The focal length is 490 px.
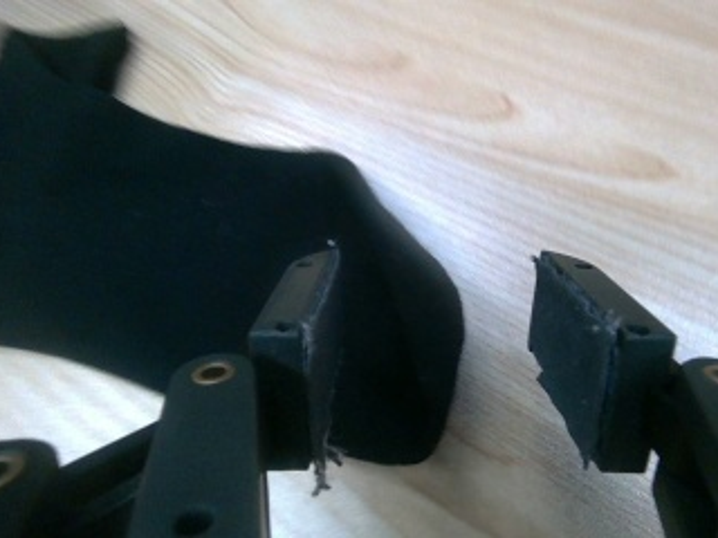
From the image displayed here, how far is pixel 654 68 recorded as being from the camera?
152 millimetres

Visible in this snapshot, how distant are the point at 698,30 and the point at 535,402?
0.137 meters

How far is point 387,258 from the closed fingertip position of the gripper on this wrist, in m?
0.014

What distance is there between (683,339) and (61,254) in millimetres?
173

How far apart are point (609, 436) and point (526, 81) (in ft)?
0.407

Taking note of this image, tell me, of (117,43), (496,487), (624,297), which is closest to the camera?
(624,297)

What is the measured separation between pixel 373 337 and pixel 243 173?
0.236 feet

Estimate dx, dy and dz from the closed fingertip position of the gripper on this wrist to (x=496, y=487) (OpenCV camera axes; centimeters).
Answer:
(1.7, 4.5, 0.1)

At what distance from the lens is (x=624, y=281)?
12.7cm

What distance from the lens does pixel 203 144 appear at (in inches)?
6.45

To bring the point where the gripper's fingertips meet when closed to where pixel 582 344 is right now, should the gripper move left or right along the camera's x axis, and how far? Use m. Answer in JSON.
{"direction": "right", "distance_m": 0.020}

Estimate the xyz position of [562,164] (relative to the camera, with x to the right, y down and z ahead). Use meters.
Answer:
(0.061, -0.031, 0.143)

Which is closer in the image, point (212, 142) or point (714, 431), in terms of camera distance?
point (714, 431)

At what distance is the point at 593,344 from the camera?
0.073 metres

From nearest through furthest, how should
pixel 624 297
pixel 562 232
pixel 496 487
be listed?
1. pixel 624 297
2. pixel 496 487
3. pixel 562 232

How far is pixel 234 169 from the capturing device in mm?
154

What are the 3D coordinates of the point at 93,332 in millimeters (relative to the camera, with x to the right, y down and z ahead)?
(-70, 17, 133)

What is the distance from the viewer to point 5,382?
0.145 metres

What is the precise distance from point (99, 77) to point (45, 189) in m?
0.050

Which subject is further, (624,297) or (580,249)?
(580,249)

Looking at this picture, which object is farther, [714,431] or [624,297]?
[624,297]

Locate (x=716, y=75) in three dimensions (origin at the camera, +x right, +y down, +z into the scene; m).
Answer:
(0.114, -0.062, 0.147)

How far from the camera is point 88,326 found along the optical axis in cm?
13.4

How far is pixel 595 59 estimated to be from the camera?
0.514ft

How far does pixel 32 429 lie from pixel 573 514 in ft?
0.465

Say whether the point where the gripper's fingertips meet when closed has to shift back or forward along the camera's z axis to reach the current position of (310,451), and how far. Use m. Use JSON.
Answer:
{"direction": "back", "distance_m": 0.038}

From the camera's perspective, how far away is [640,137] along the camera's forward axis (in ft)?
0.467
